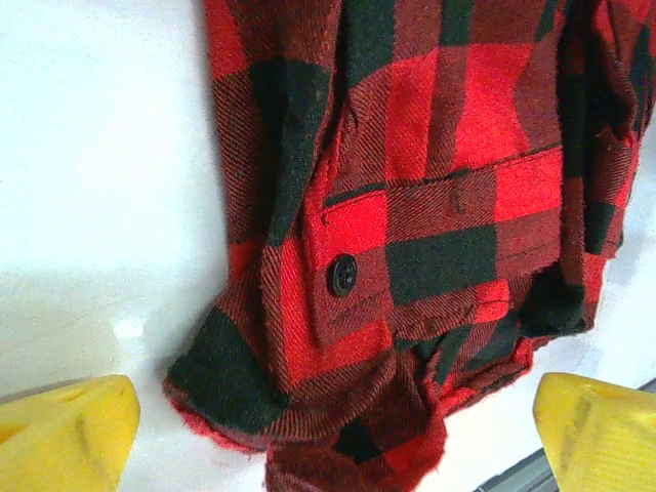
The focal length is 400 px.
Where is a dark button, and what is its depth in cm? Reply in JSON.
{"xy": [342, 272], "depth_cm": 10.8}
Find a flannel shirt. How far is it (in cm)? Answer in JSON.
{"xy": [428, 156], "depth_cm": 11.6}
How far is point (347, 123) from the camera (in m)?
0.098
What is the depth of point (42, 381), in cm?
9.2
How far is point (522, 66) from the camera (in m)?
0.127
